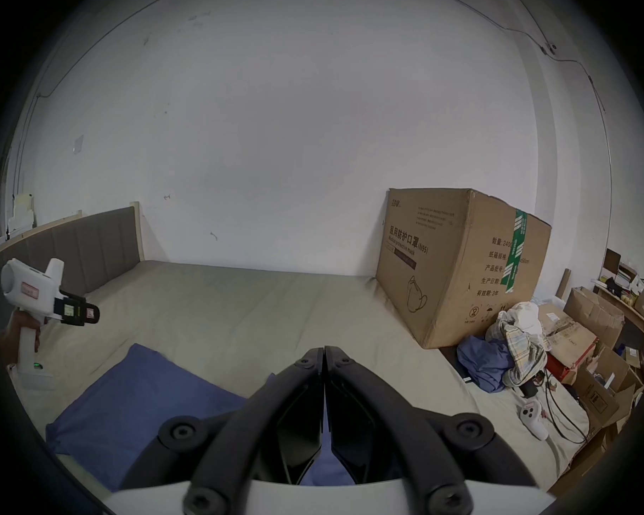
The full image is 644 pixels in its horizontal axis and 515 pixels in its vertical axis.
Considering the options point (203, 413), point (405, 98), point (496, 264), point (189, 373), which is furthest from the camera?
point (405, 98)

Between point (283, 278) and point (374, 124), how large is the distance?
92.5 centimetres

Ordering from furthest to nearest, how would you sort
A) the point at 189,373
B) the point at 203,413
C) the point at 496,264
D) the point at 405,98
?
the point at 405,98
the point at 496,264
the point at 189,373
the point at 203,413

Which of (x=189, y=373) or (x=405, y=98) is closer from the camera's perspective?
(x=189, y=373)

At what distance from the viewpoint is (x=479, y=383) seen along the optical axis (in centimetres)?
36.6

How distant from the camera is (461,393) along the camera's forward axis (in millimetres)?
357

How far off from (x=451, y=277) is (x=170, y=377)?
2.506 feet

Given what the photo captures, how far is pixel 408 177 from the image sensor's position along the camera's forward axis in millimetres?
975

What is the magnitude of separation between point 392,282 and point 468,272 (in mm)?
424

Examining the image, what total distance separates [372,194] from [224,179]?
784mm

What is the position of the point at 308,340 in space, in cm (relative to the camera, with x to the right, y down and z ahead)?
(-4.2, 24.5, 56.3)

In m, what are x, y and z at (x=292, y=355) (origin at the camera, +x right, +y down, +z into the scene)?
(-0.080, 0.262, 0.495)

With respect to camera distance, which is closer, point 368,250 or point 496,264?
point 496,264

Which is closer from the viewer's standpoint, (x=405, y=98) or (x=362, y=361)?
(x=362, y=361)

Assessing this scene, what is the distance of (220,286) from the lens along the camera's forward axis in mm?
822

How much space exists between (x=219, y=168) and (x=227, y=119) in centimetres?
28.1

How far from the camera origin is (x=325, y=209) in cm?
101.6

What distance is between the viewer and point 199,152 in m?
0.881

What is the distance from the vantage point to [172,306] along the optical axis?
2.010 ft

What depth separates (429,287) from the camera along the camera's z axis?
1.899 ft

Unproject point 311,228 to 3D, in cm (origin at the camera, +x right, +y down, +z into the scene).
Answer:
(-5.5, -15.3, 104.2)

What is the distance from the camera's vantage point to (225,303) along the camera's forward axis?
698 millimetres

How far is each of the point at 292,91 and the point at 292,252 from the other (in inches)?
34.75
